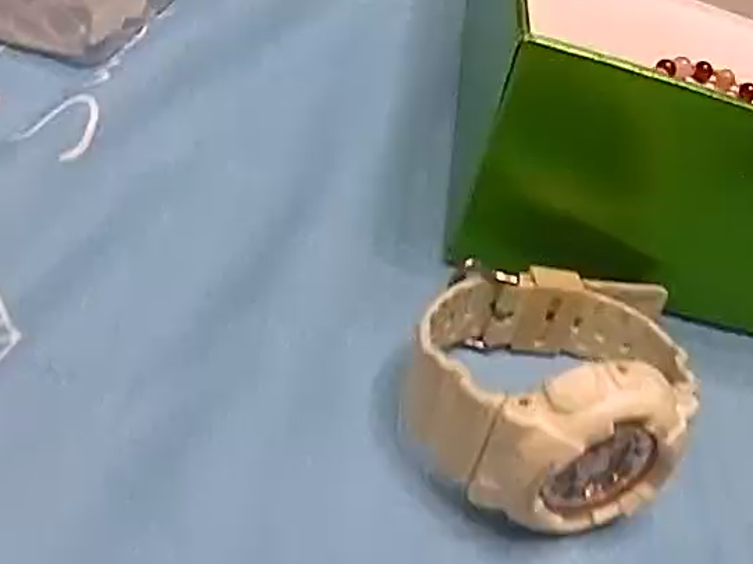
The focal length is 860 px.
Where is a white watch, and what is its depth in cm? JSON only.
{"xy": [574, 453], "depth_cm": 16.1}
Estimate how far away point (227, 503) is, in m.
0.178
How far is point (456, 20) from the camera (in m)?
0.293
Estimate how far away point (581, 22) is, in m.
0.309
